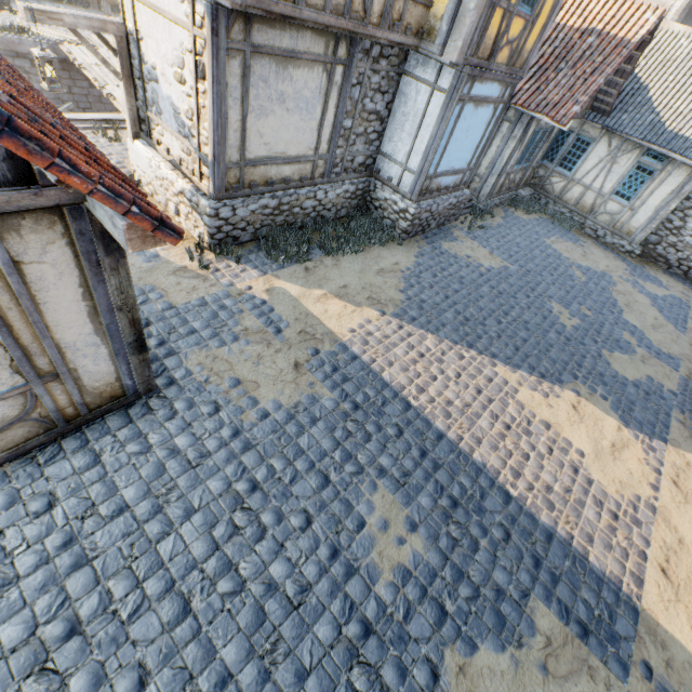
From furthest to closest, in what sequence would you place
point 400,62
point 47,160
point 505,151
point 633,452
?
point 505,151
point 400,62
point 633,452
point 47,160

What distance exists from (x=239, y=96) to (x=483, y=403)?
6928mm

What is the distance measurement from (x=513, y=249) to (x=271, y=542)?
37.1 feet

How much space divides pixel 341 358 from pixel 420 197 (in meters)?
5.72

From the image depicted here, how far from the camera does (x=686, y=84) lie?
12078mm

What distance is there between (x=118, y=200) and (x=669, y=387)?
11.4 meters

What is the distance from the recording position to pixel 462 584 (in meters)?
4.28

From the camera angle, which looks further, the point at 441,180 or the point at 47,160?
the point at 441,180

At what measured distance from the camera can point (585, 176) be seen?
14.1 m

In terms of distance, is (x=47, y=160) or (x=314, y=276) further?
(x=314, y=276)

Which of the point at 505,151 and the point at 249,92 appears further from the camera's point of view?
the point at 505,151

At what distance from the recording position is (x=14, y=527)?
3.55 m

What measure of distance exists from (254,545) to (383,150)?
9.56 m

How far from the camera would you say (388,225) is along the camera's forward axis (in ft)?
32.8

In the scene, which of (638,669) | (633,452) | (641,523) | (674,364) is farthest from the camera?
(674,364)

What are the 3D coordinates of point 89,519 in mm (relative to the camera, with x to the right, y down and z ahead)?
(-2786, 1883, 3754)

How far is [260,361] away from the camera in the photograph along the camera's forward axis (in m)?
5.76

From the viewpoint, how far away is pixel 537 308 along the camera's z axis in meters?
9.32

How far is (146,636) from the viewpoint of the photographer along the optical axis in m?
3.27

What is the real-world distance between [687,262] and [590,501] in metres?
13.8

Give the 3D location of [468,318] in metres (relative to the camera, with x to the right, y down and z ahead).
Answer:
(2.90, -0.65, 8.17)

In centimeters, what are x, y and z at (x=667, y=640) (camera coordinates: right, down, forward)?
(414, 380, 446)

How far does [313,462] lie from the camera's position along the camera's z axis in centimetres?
483
